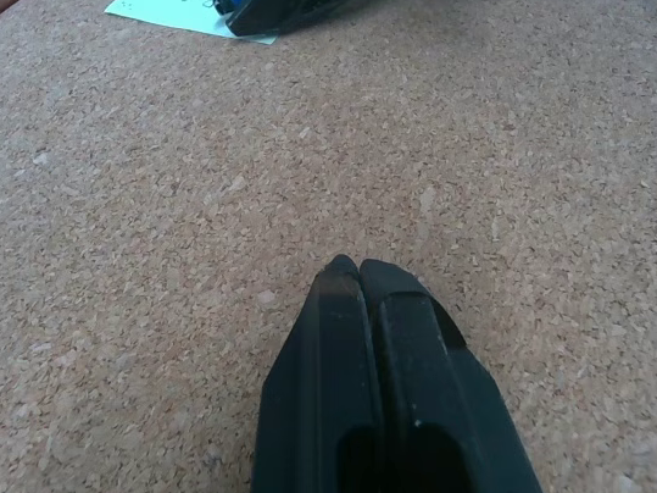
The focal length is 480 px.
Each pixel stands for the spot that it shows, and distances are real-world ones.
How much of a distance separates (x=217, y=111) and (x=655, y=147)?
4.85 inches

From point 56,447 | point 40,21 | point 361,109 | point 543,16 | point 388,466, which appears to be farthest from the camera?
point 40,21

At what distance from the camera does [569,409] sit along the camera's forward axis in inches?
3.58

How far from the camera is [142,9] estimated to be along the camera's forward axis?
0.187m

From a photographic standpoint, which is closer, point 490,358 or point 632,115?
point 490,358

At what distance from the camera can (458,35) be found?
0.162 meters

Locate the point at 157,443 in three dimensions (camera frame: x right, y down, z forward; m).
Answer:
(-0.032, 0.038, 0.091)

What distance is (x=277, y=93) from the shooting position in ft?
0.493

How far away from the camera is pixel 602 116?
5.31 inches

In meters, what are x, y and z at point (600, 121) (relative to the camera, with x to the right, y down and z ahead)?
(0.076, -0.035, 0.134)

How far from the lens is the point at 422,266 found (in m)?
0.111

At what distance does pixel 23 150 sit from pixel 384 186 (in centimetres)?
10.9

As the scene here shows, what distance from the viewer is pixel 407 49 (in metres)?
0.159

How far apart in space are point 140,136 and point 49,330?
0.064m

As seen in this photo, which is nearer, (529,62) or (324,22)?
(529,62)

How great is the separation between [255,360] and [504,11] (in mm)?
149

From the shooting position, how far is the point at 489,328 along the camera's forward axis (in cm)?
10.1

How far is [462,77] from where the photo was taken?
14.9 cm

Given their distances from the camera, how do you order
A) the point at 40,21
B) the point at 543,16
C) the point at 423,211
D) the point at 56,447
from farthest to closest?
the point at 40,21 > the point at 543,16 > the point at 423,211 > the point at 56,447

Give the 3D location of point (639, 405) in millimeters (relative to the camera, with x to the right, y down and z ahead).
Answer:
(58, 30, 91)

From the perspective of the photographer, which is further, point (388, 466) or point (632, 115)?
point (632, 115)

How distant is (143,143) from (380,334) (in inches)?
4.04

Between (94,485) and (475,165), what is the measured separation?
0.112 m
